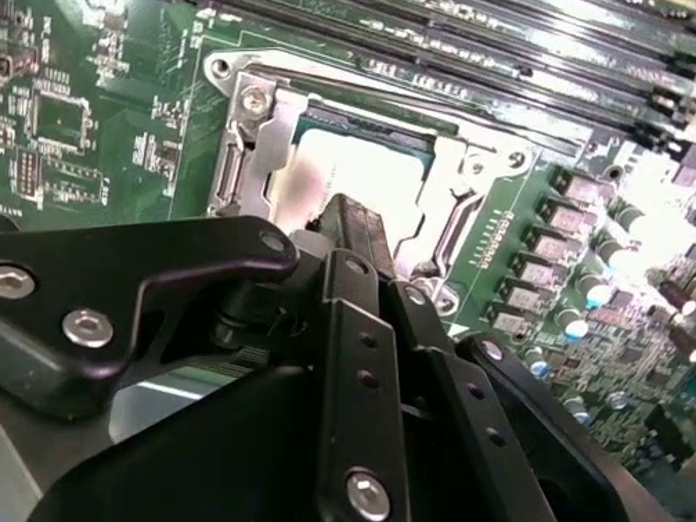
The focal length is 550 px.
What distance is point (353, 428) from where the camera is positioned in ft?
0.239

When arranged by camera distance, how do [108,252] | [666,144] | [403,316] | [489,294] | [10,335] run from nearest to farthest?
[10,335], [108,252], [403,316], [666,144], [489,294]

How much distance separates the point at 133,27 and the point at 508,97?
112mm

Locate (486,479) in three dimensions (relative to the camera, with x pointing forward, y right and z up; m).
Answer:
(0.077, 0.019, -0.030)

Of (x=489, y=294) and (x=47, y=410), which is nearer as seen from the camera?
(x=47, y=410)

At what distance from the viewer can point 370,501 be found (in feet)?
0.209

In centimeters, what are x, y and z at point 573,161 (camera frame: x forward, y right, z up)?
(17.8, 7.1, 3.1)

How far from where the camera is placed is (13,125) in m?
0.166

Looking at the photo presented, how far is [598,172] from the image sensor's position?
180 mm

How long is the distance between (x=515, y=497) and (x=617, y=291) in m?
0.147

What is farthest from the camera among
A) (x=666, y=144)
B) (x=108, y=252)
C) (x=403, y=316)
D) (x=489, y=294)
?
(x=489, y=294)

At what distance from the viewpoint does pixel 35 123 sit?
167 mm

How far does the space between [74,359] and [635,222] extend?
171 mm

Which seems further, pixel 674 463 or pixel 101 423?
pixel 674 463

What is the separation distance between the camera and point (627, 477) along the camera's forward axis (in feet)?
0.336

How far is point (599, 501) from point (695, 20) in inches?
5.27

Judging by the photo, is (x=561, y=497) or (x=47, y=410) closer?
(x=47, y=410)

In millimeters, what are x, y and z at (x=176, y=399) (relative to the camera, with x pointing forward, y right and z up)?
(213, -68, -55)

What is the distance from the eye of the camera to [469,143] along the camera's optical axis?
0.170m

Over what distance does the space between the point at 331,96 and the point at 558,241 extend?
8.7cm

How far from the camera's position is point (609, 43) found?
0.159 metres

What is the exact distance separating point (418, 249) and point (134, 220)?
3.80 inches

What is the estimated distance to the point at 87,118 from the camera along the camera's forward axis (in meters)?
0.166
